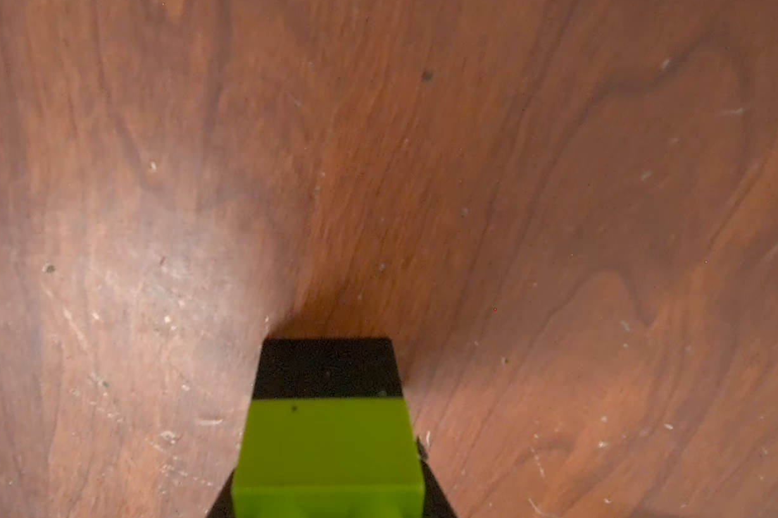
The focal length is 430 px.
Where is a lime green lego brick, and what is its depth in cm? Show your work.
Pixel: (327, 479)
Edge pixels: (235, 513), (422, 510)
Span in pixels = √((422 - 235)² + (513 - 510)²) = 187 px
True span ≈ 3.0 cm
Distance = focal length · true span / span in pixels = 430 · 3.0 / 187 = 6.9 cm
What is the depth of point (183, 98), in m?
0.075
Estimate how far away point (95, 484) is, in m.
0.114
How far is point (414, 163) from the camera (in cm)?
7.9
